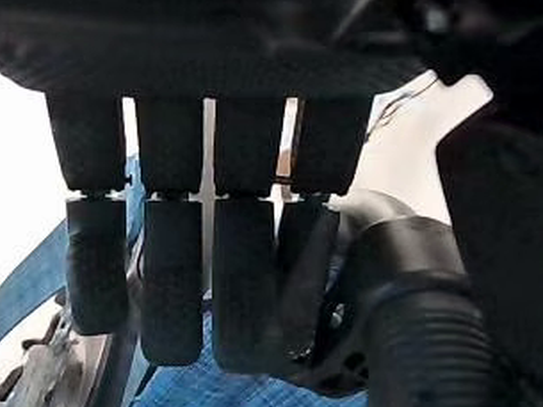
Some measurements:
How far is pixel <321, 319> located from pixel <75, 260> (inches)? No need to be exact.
roughly 2 in

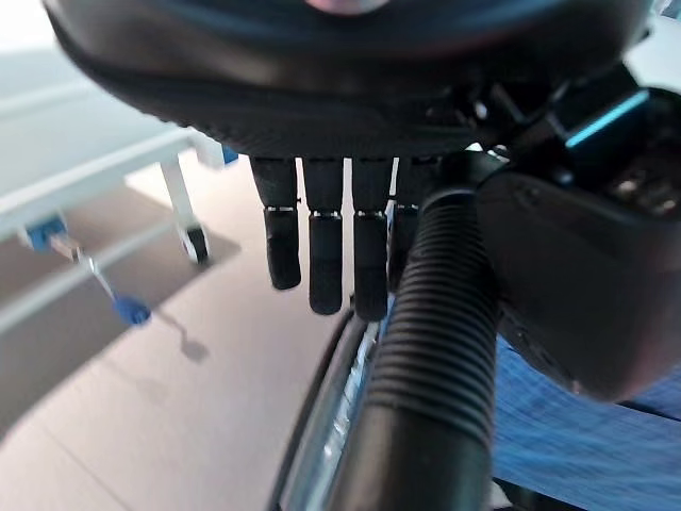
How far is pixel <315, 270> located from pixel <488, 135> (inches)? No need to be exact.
roughly 4 in

